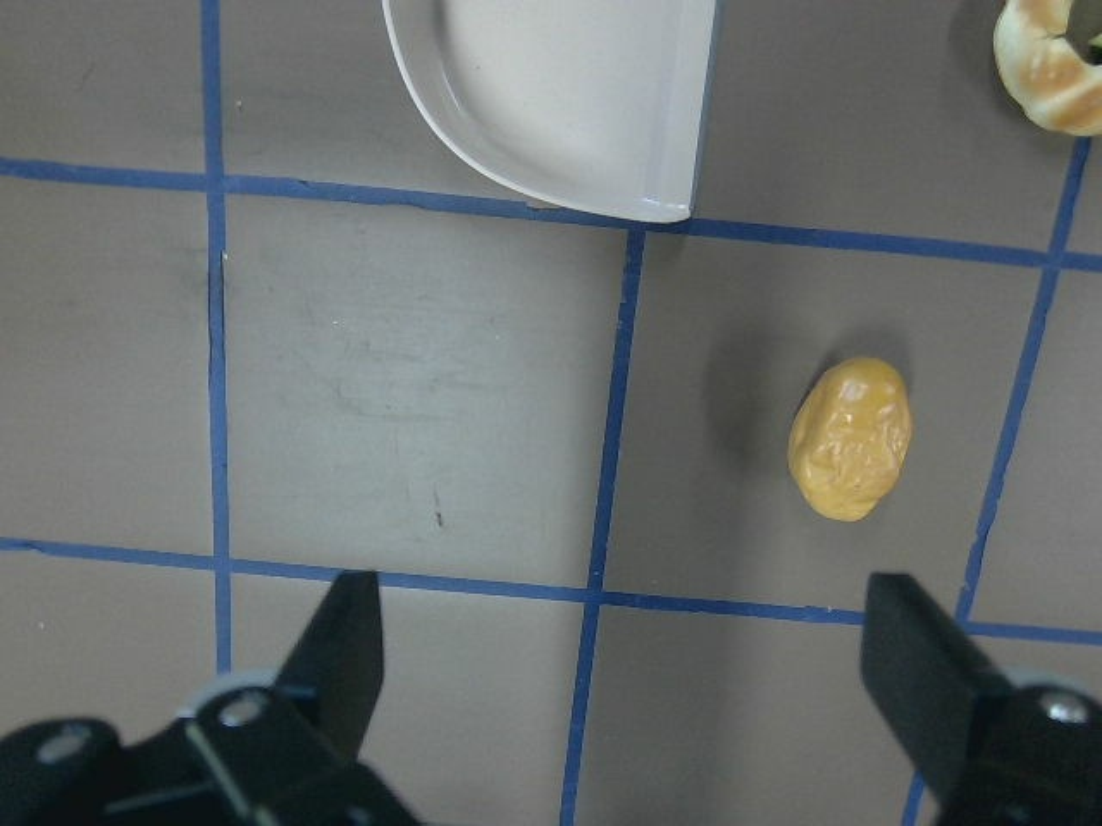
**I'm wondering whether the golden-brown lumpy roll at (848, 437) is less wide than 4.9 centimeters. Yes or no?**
No.

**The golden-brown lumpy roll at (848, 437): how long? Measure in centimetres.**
9.3 centimeters.

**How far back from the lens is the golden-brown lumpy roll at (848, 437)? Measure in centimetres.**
44.1 centimeters.

